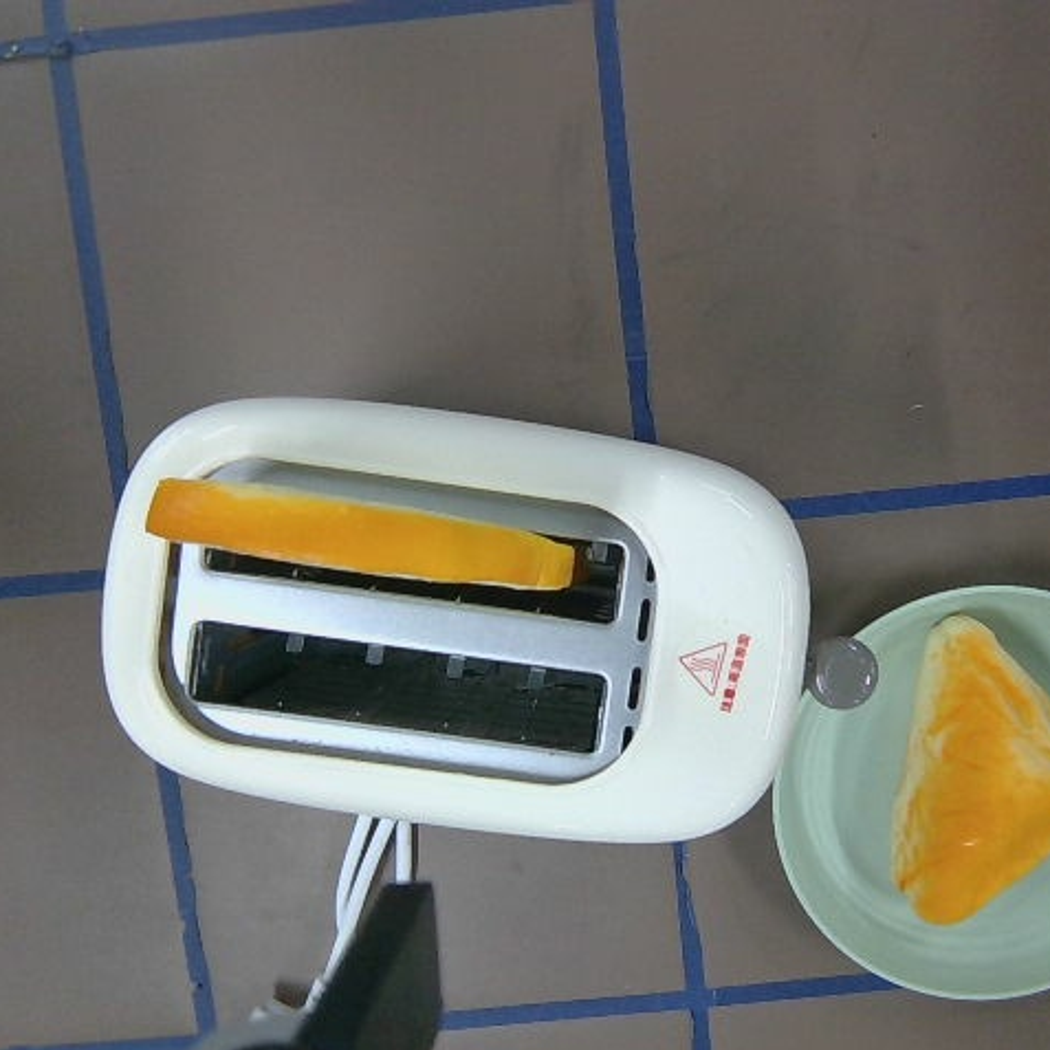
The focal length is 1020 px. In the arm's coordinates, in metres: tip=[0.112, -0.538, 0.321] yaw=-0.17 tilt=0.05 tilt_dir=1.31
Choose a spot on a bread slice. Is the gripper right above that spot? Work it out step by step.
Bread slice: pixel (364, 536)
Where the gripper would land: (703, 683)
Gap right in the picture ≈ -0.080 m
Gap up in the picture ≈ 0.054 m
Picture right, in the arm's axes = (cos(yaw), sin(yaw)) = (cos(-0.17), sin(-0.17)) = (0.986, -0.169)
Picture up, in the arm's axes = (-sin(yaw), cos(yaw)) = (0.169, 0.986)
Move = gap right × picture right + gap up × picture up = -0.080 × (0.986, -0.169) + 0.054 × (0.169, 0.986) = (-0.070, 0.067) m
New position = tip + move = (0.112, -0.538) + (-0.070, 0.067) = (0.042, -0.471) m
Length of the move = √((-0.070)² + 0.067²) = 0.097 m
Lined up (within 0.02 m)? 0.097 ≥ 0.02, so no
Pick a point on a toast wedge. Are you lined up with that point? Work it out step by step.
Toast wedge: pixel (987, 771)
Where the gripper would land: (703, 683)
Gap right in the picture ≈ 0.125 m
Gap up in the picture ≈ -0.068 m
Picture right, in the arm's axes = (cos(yaw), sin(yaw)) = (cos(-0.17), sin(-0.17)) = (0.986, -0.169)
Picture up, in the arm's axes = (-sin(yaw), cos(yaw)) = (0.169, 0.986)
Move = gap right × picture right + gap up × picture up = 0.125 × (0.986, -0.169) + (-0.068) × (0.169, 0.986) = (0.112, -0.088) m
New position = tip + move = (0.112, -0.538) + (0.112, -0.088) = (0.224, -0.626) m
Length of the move = √(0.112² + (-0.088)²) = 0.142 m
Lined up (within 0.02 m)? 0.142 ≥ 0.02, so no
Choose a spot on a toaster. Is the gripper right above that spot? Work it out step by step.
Toaster: pixel (705, 562)
Where the gripper would land: (703, 683)
Gap right in the picture ≈ 0.002 m
Gap up in the picture ≈ 0.038 m
Picture right, in the arm's axes = (cos(yaw), sin(yaw)) = (cos(-0.17), sin(-0.17)) = (0.986, -0.169)
Picture up, in the arm's axes = (-sin(yaw), cos(yaw)) = (0.169, 0.986)
Move = gap right × picture right + gap up × picture up = 0.002 × (0.986, -0.169) + 0.038 × (0.169, 0.986) = (0.008, 0.037) m
New position = tip + move = (0.112, -0.538) + (0.008, 0.037) = (0.120, -0.501) m
Length of the move = √(0.008² + 0.037²) = 0.038 m
Lined up (within 0.02 m)? 0.038 ≥ 0.02, so no
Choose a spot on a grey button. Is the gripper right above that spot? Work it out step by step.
Grey button: pixel (844, 674)
Where the gripper would land: (703, 683)
Gap right in the picture ≈ 0.047 m
Gap up in the picture ≈ -0.003 m
Picture right, in the arm's axes = (cos(yaw), sin(yaw)) = (cos(-0.17), sin(-0.17)) = (0.986, -0.169)
Picture up, in the arm's axes = (-sin(yaw), cos(yaw)) = (0.169, 0.986)
Move = gap right × picture right + gap up × picture up = 0.047 × (0.986, -0.169) + (-0.003) × (0.169, 0.986) = (0.046, -0.011) m
New position = tip + move = (0.112, -0.538) + (0.046, -0.011) = (0.158, -0.549) m
Length of the move = √(0.046² + (-0.011)²) = 0.047 m
Lined up (within 0.02 m)? 0.047 ≥ 0.02, so no
